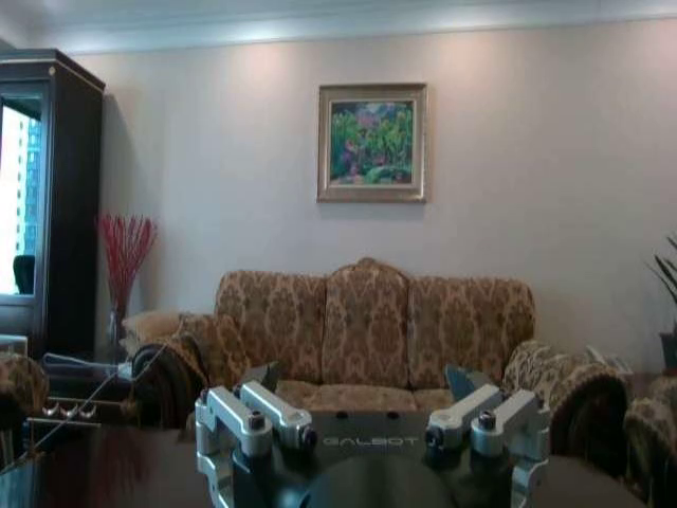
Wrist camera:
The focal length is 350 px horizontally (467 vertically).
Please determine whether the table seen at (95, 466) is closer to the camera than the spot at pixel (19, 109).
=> Yep.
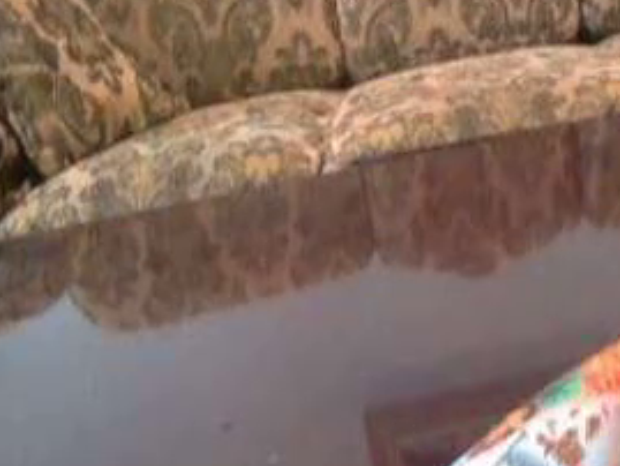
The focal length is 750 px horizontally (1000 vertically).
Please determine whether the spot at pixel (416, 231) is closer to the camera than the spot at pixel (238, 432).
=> Nope.
